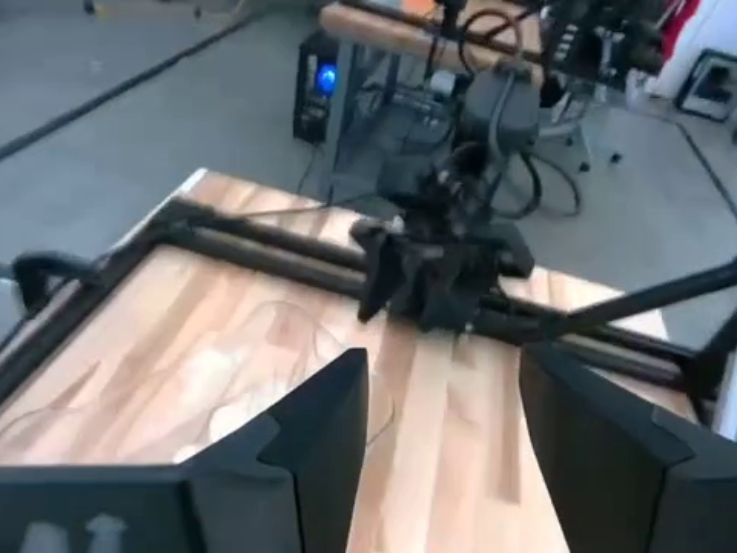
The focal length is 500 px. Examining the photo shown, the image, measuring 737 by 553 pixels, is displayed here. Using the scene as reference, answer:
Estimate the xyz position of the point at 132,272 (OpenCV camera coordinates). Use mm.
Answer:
(-286, -4, 620)

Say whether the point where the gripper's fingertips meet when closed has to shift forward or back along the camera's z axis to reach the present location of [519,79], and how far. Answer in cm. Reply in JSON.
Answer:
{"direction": "forward", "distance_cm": 30.4}

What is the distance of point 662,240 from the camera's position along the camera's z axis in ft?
8.560

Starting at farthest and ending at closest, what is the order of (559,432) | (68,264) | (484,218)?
(68,264) > (484,218) > (559,432)

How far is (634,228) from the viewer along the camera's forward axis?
265.4cm

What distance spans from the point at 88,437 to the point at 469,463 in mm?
363

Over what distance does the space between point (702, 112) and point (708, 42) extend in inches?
23.06

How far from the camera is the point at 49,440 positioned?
0.450 metres

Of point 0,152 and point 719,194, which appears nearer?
point 0,152

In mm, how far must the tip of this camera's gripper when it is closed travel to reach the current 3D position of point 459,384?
494

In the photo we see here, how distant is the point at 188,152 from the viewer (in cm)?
237.1

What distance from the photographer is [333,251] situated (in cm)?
70.3

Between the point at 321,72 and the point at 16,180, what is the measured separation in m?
1.383

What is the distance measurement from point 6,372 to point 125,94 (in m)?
2.636

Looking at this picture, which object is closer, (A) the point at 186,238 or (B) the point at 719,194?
(A) the point at 186,238

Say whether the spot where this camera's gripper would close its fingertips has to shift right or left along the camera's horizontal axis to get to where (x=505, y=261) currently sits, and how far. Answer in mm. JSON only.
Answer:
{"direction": "right", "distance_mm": 109}

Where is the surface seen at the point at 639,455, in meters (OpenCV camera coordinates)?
(0.033, 0.022, 0.059)

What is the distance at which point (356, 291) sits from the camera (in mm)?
659

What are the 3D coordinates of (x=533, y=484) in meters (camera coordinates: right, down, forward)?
(0.171, 0.215, 0.500)

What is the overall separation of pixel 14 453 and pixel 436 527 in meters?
0.373

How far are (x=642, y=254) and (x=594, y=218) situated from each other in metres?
0.319

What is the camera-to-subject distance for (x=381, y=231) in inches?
19.02

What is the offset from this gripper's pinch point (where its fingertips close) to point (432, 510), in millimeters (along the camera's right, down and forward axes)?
(44, 200, 353)

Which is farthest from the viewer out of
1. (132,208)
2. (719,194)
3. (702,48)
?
(702,48)

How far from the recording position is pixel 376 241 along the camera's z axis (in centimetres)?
47.4

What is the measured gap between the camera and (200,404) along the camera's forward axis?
1.650ft
